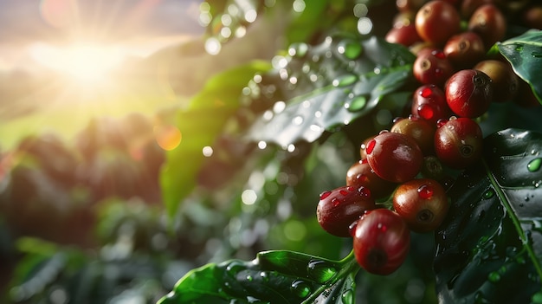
**how wide the coffee cherry at (381, 242) is? In mm, please.**
14mm.

**Jaw opening for the green leaf at (328, 86)?
A. 27mm B. 13mm C. 3mm D. 6mm**
A. 27mm

**Depth of the green leaf at (328, 86) from the viewer?
A. 127mm B. 230mm**
B. 230mm

**Need depth of the coffee cherry at (381, 242) from the camera.
A. 160mm B. 109mm**
A. 160mm

